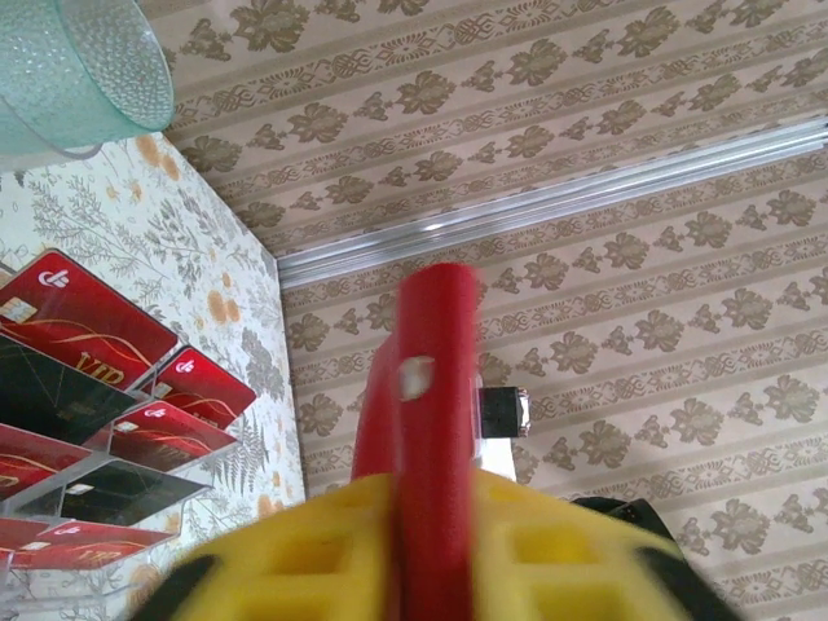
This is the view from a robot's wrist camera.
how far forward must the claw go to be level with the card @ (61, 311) 11.6 centimetres in the pointing direction.
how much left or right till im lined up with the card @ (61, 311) 15.0 centimetres to the left, more or less.
